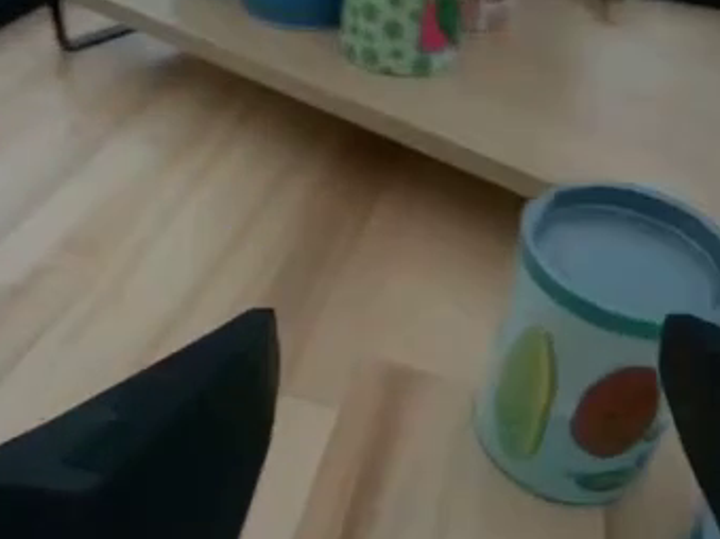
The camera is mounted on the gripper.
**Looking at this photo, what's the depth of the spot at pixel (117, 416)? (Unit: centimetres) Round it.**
7

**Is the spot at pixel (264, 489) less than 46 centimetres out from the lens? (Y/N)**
Y

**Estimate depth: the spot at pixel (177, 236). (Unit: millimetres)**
314

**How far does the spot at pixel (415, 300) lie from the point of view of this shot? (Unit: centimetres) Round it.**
29

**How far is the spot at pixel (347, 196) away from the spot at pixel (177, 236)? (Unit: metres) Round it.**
0.08

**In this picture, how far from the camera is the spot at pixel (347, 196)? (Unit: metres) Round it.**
0.34

